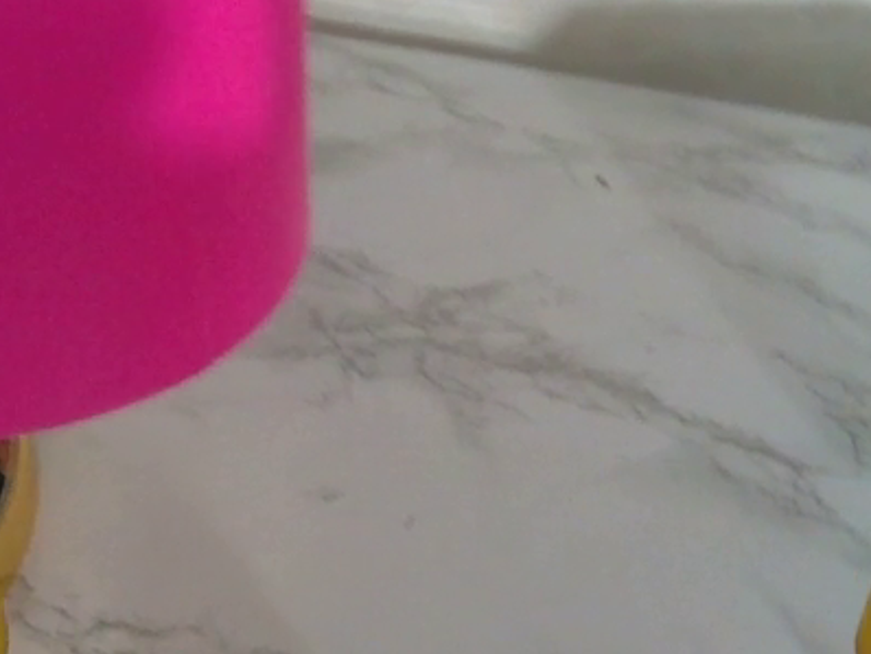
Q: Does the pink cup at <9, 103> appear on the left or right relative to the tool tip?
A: Left
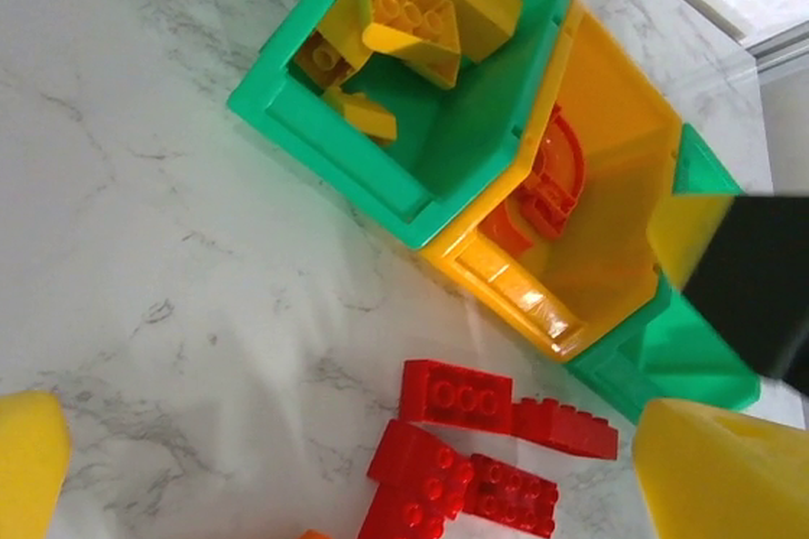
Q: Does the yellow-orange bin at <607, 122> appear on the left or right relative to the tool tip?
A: Right
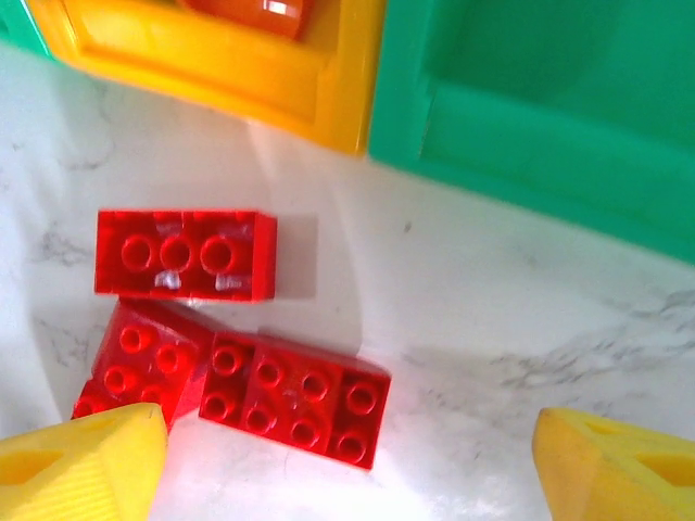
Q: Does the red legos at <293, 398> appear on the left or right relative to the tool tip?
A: Left
